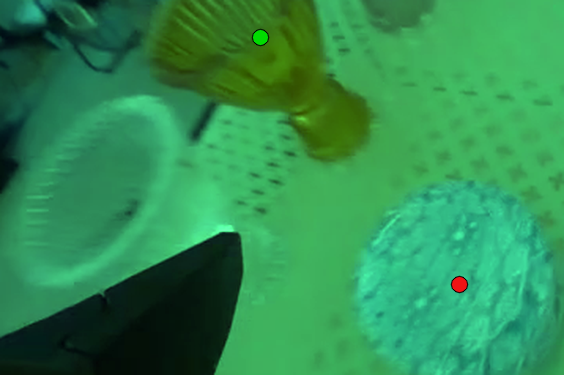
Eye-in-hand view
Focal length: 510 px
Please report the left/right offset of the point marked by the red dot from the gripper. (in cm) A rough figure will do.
2 centimeters right

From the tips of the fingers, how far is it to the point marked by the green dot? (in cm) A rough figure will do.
approx. 10 centimeters

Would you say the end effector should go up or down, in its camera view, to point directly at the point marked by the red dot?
down

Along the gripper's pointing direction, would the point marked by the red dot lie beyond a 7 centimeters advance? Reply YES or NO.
NO

